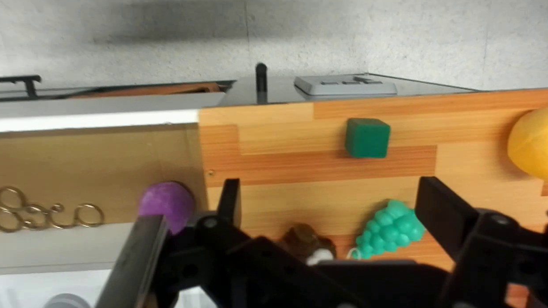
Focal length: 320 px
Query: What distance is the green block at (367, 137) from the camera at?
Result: 278 mm.
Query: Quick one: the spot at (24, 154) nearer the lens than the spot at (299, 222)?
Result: No.
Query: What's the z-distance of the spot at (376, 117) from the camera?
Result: 302 mm.
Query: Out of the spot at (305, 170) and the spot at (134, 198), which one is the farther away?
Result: The spot at (134, 198).
